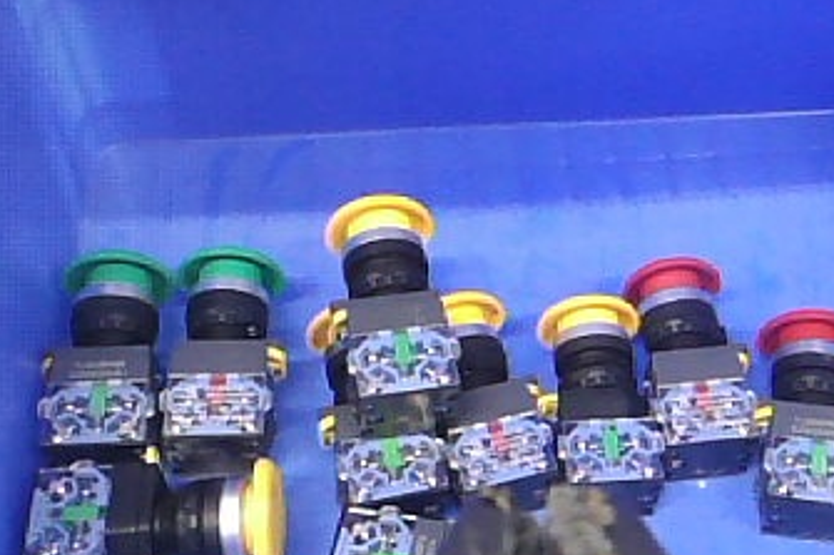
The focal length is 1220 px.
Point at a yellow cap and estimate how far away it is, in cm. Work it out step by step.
Location: (369, 212)
Opposite edges: (328, 228), (429, 211)
Size in pixels = sqrt((429 - 328)^2 + (228 - 211)^2) = 102 px
Physical size ≈ 3.6 cm
Distance from the camera = focal length * physical size / size in pixels = 1220 * 3.6 / 102 = 43.1 cm
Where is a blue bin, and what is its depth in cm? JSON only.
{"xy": [817, 26], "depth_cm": 51.0}
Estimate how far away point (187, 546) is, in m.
0.39
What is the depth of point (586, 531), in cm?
11.5
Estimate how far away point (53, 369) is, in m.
0.41
